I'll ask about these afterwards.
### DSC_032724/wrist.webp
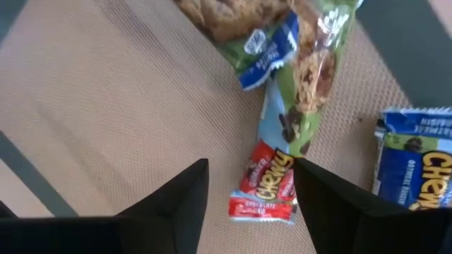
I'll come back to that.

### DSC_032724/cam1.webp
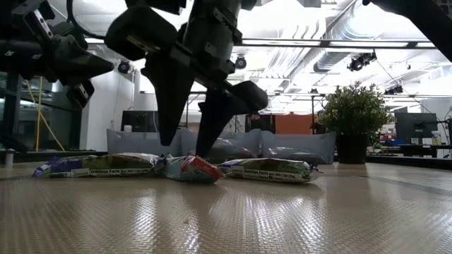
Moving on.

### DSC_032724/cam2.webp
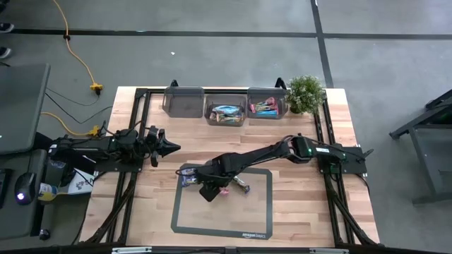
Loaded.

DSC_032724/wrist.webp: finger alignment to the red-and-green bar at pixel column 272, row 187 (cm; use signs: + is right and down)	1.3, 1.8
